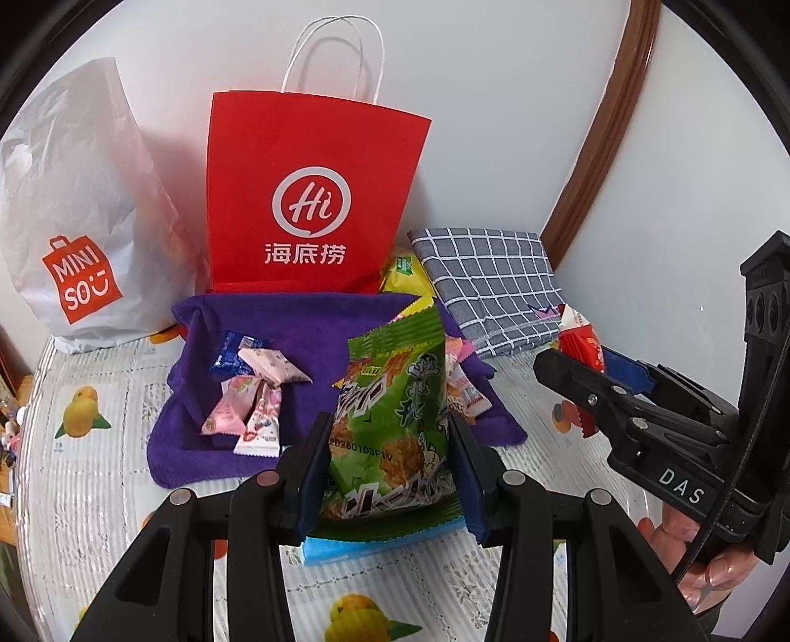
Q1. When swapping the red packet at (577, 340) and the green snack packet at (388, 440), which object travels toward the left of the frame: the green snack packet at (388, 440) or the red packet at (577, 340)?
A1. The red packet.

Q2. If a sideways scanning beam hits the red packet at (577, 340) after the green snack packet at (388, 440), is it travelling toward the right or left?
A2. Right.

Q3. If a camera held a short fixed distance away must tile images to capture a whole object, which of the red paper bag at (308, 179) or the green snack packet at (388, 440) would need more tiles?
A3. The red paper bag.

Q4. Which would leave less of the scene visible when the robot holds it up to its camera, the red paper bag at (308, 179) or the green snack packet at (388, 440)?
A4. The red paper bag.

